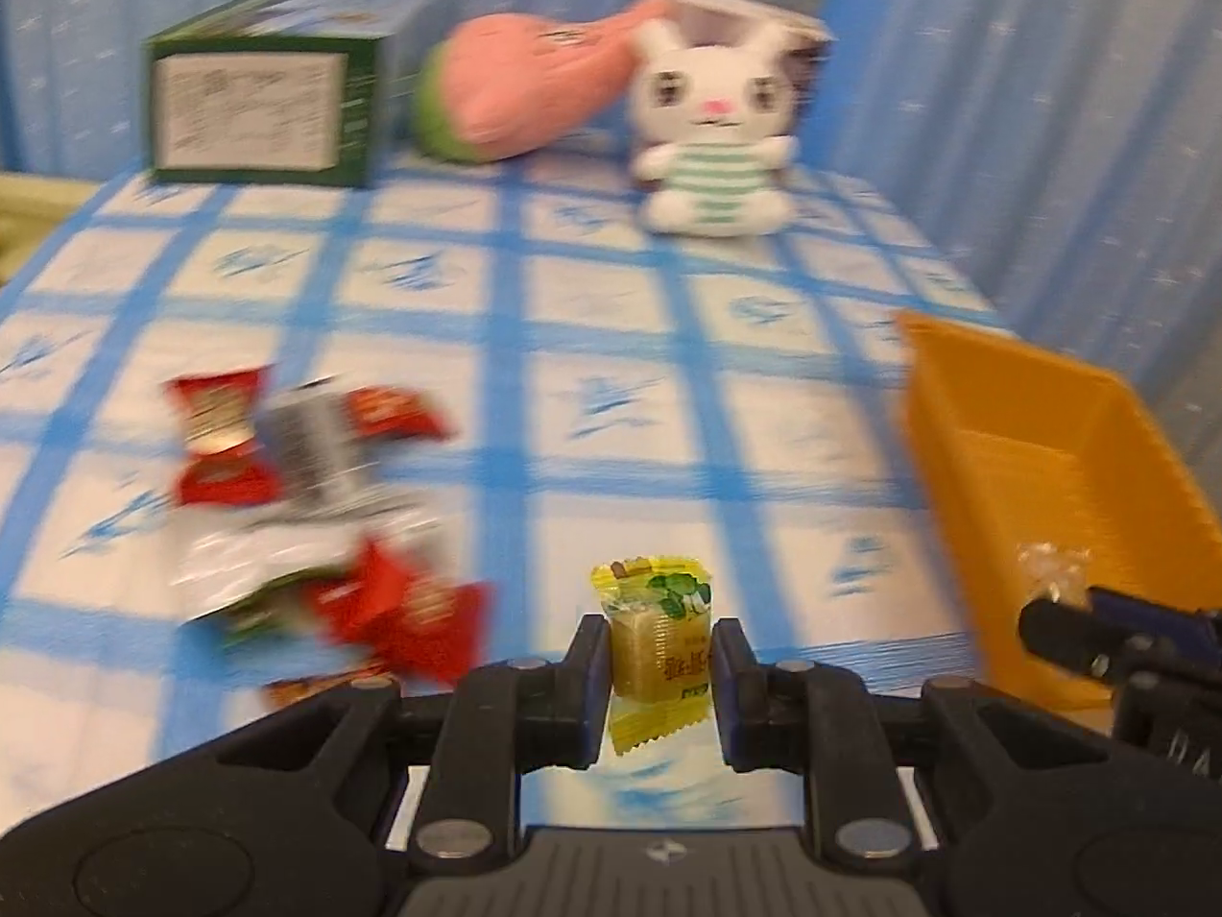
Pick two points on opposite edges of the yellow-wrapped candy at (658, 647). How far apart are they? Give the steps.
True size ≈ 4.1 cm
Opposite edges: (647, 557), (669, 735)
Size in the image = √((669 - 647)² + (735 - 557)²) = 179 px
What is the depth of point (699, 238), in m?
0.568
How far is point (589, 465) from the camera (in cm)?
35.9
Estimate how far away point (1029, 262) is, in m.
0.845
